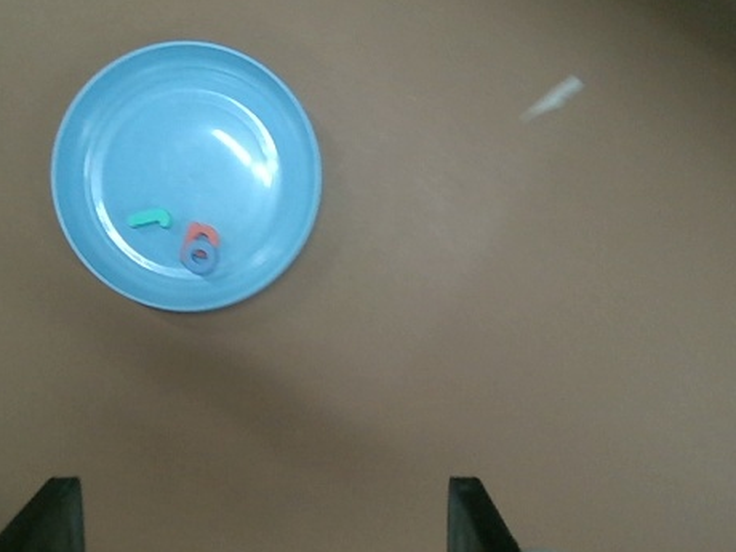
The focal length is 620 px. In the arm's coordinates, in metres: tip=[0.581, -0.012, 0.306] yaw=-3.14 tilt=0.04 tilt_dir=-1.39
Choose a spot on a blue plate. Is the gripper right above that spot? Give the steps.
Blue plate: pixel (101, 122)
Spot straight below the gripper: (296, 313)
Offset right in the image ≈ -0.146 m
Offset up in the image ≈ 0.150 m
Image right, in the arm's axes = (cos(yaw), sin(yaw)) = (cos(-3.14), sin(-3.14)) = (-1.000, -0.002)
Image up, in the arm's axes = (-sin(yaw), cos(yaw)) = (0.002, -1.000)
Move = offset right × image right + offset up × image up = -0.146 × (-1.000, -0.002) + 0.150 × (0.002, -1.000) = (0.146, -0.150) m
Target = tip + move = (0.581, -0.012) + (0.146, -0.150) = (0.727, -0.162) m
Distance to move = √(0.146² + (-0.150)²) = 0.209 m
Lined up (within 0.02 m)? 0.209 ≥ 0.02, so no
